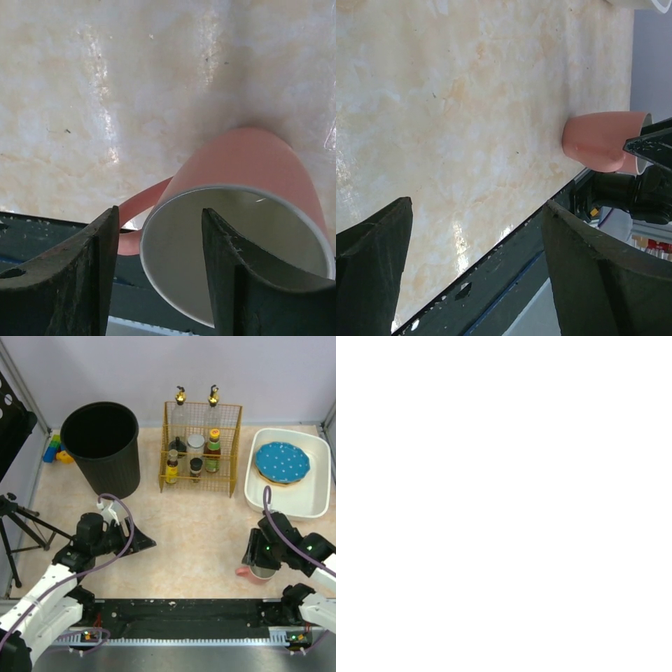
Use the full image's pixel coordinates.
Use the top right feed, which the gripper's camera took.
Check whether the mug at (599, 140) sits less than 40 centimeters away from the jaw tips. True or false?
True.

